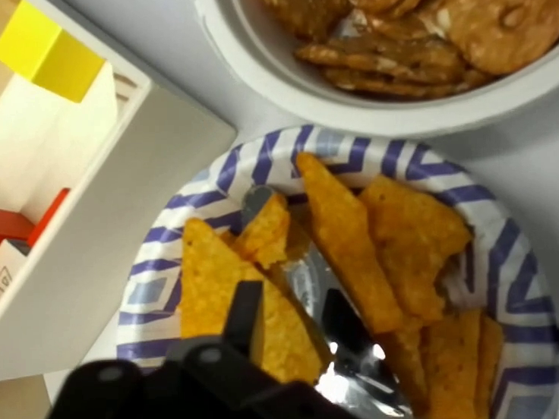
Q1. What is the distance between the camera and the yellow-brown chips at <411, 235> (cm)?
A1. About 17.1 cm.

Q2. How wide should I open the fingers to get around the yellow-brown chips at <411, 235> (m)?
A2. About 0.028 m.

